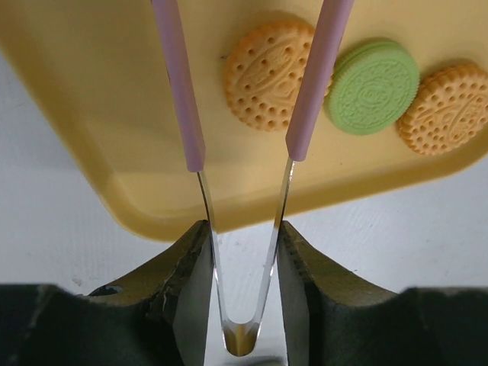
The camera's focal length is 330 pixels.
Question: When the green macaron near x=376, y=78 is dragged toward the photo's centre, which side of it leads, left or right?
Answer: left

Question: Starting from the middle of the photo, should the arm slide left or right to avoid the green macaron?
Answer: left

